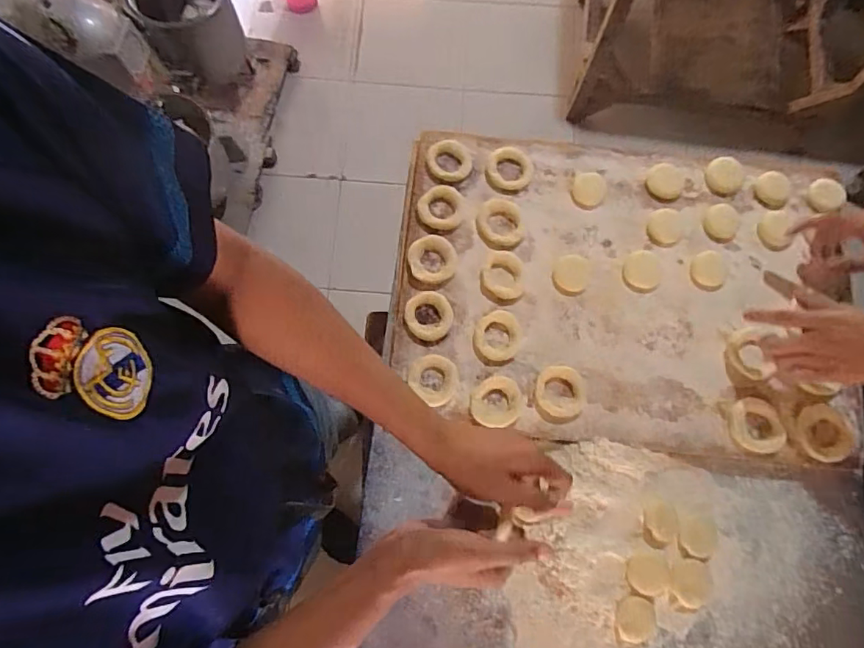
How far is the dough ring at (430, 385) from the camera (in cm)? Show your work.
Edges: (436, 353), (436, 409)
Actual size ≈ 7.1 cm
Size in pixels = 409 − 353 = 56 px
Focal length ≈ 510 px
Depth = focal length × actual size / size in pixels = 510 × 7.1 / 56 = 64.7 cm
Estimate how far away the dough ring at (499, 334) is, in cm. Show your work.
Edges: (496, 308), (496, 366)
Actual size ≈ 7.5 cm
Size in pixels = 366 − 308 = 58 px
Depth = focal length × actual size / size in pixels = 510 × 7.5 / 58 = 65.9 cm
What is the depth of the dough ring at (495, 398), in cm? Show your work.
Edges: (469, 402), (523, 402)
Actual size ≈ 6.8 cm
Size in pixels = 523 − 469 = 54 px
Depth = focal length × actual size / size in pixels = 510 × 6.8 / 54 = 64.2 cm
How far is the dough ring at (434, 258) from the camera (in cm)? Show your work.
Edges: (431, 234), (431, 288)
Actual size ≈ 7.2 cm
Size in pixels = 288 − 234 = 54 px
Depth = focal length × actual size / size in pixels = 510 × 7.2 / 54 = 68.0 cm
